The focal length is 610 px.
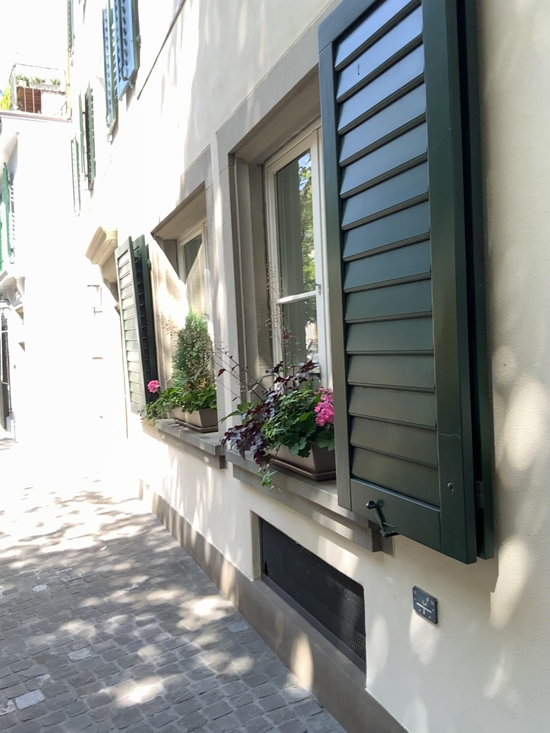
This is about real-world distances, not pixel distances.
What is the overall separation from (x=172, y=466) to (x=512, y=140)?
155 inches

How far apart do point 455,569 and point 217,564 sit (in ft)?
7.65

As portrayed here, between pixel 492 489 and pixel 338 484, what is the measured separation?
0.63 metres

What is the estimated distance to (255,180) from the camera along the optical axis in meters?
3.15

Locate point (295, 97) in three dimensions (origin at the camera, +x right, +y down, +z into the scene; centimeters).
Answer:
(8, -108, 248)

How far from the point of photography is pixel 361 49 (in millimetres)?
1727

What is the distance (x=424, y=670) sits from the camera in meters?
1.78

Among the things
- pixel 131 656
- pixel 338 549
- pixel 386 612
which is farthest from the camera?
pixel 131 656

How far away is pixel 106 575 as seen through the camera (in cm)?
400

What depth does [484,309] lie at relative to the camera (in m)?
1.46

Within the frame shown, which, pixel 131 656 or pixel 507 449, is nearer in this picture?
pixel 507 449

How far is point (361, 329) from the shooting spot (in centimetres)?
180

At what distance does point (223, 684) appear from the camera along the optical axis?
8.54ft

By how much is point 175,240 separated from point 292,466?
9.59 feet

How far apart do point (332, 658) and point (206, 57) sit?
3039 millimetres

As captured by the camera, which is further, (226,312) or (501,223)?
(226,312)

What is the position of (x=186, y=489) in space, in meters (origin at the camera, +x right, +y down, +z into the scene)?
(-0.63, 0.88, 4.31)

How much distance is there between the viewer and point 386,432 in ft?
5.60

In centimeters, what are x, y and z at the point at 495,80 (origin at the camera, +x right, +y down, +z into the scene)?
(50, -65, 141)

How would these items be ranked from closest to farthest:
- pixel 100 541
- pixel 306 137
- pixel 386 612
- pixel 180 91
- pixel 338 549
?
pixel 386 612 → pixel 338 549 → pixel 306 137 → pixel 180 91 → pixel 100 541

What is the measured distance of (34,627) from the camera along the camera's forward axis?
3.32 m

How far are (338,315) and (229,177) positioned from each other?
155 centimetres

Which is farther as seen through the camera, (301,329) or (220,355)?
(220,355)
